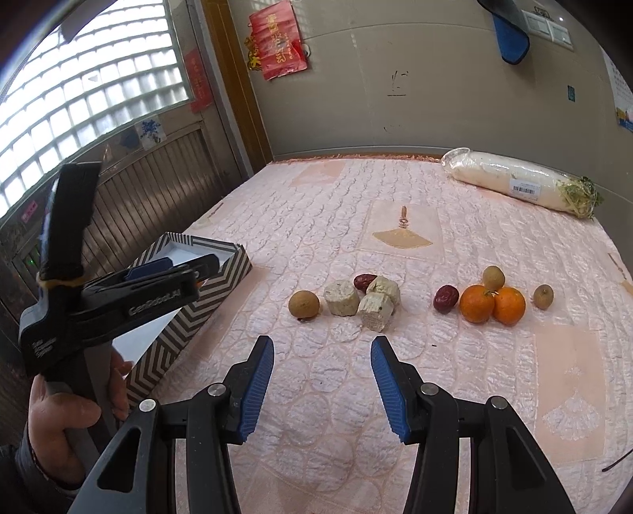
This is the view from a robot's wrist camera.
(1) Seen from the wrist camera, is moving the box near <206, 293> toward the red date a move to the right or to the left?
1) right
2) left
Solution: 1
(2) Seen from the wrist camera, is moving the box near <206, 293> toward the longan a move to the right or to the left?
1) right
2) left
Solution: 1
(3) With the gripper camera view in mind, would the longan be wider than 0.056 m?
1) No
2) Yes
Solution: 1
